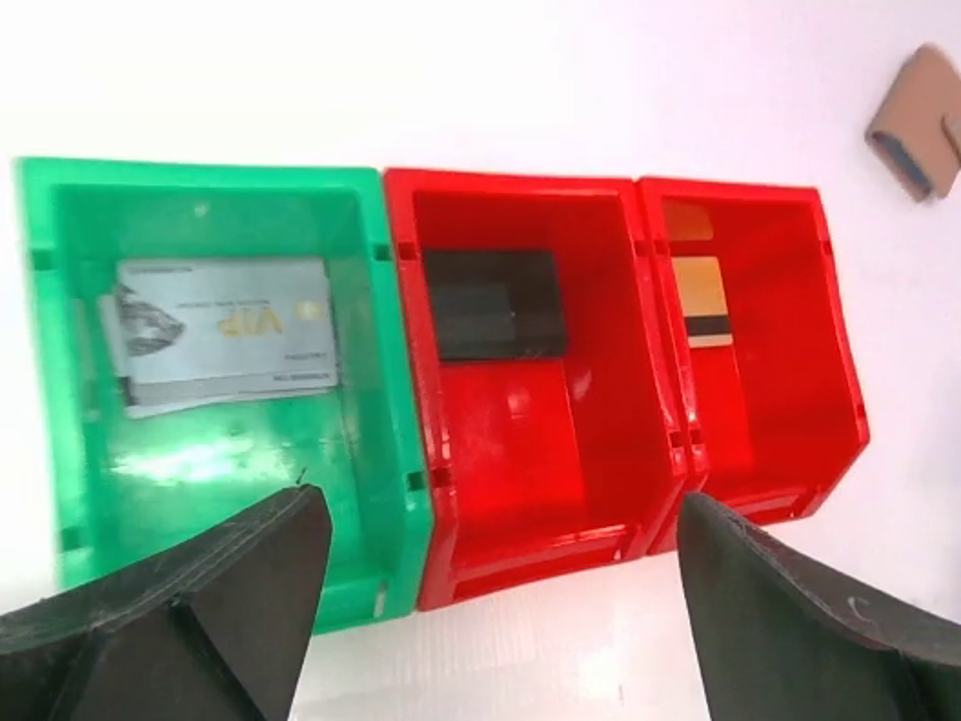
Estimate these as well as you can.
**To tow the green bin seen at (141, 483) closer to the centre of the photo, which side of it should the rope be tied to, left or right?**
right

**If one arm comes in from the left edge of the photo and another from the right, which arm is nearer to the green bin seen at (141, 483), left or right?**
left

